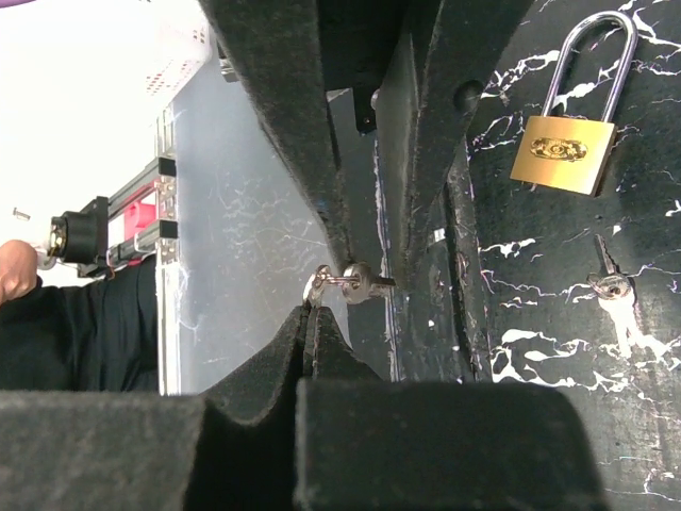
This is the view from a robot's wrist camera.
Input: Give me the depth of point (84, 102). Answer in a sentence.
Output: The image puts point (84, 102) at a depth of 45.2 inches.
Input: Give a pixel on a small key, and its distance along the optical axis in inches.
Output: (349, 283), 6.1 inches
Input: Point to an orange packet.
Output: No orange packet in view, so I can't say.
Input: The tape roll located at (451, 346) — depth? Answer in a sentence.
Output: This photo doesn't show any tape roll.
